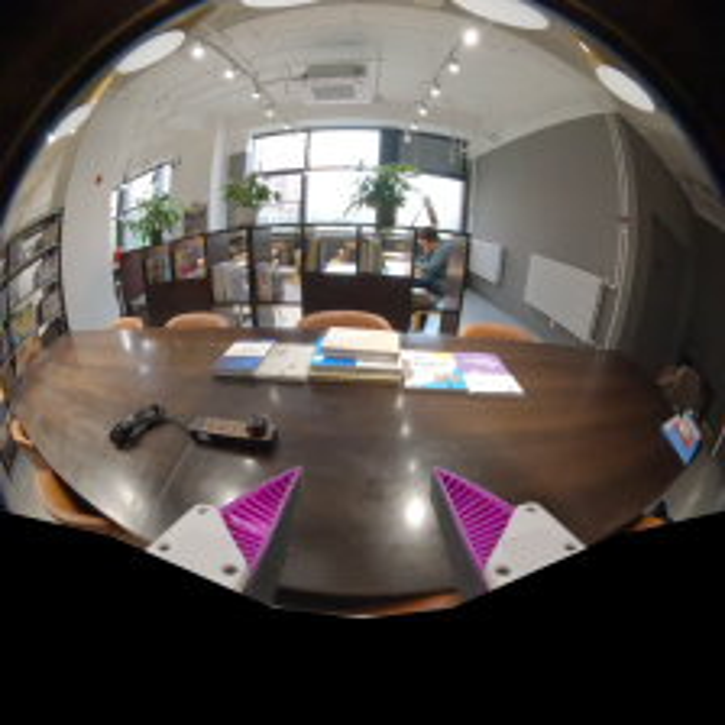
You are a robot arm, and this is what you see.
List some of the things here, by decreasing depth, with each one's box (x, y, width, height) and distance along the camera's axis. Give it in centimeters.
1. white radiator: [469, 240, 36, 45]; 483.3 cm
2. white radiator: [524, 256, 81, 87]; 257.7 cm
3. green potted plant: [223, 172, 59, 51]; 187.3 cm
4. green potted plant: [129, 194, 59, 52]; 176.4 cm
5. green potted plant: [346, 162, 75, 65]; 171.7 cm
6. brown chair: [460, 324, 74, 19]; 127.8 cm
7. brown chair: [165, 314, 65, 16]; 126.8 cm
8. brown chair: [298, 311, 94, 19]; 126.2 cm
9. book: [252, 343, 62, 39]; 91.6 cm
10. book: [401, 350, 65, 42]; 91.0 cm
11. book: [214, 340, 61, 35]; 90.1 cm
12. book: [453, 353, 71, 45]; 89.8 cm
13. book: [320, 327, 81, 35]; 89.4 cm
14. power strip: [188, 418, 90, 32]; 57.1 cm

